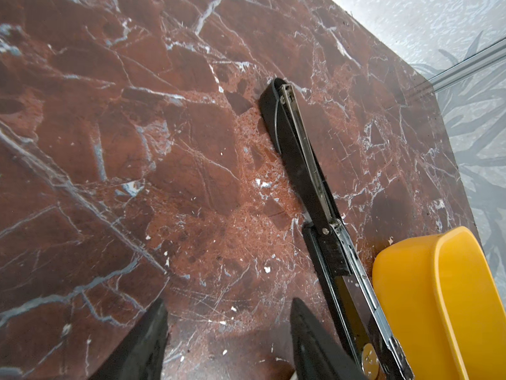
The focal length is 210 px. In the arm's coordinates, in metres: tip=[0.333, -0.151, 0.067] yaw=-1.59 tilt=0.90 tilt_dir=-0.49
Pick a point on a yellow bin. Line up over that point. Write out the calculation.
Yellow bin: at (432, 279)
Going straight down, the gripper lands at: (181, 295)
Gap right in the picture ≈ 0.209 m
Gap up in the picture ≈ 0.004 m
Picture right, in the arm's axes = (cos(yaw), sin(yaw)) = (cos(-1.59), sin(-1.59)) = (-0.019, -1.000)
Picture up, in the arm's axes = (-sin(yaw), cos(yaw)) = (1.000, -0.019)
Move = gap right * picture right + gap up * picture up = 0.209 * (-0.019, -1.000) + 0.004 * (1.000, -0.019) = (0.000, -0.209) m
Target = tip + move = (0.333, -0.151) + (0.000, -0.209) = (0.333, -0.360) m
Length of the move = sqrt(0.000^2 + (-0.209)^2) = 0.209 m
Already lined up (within 0.02 m)? 0.209 >= 0.02, so no
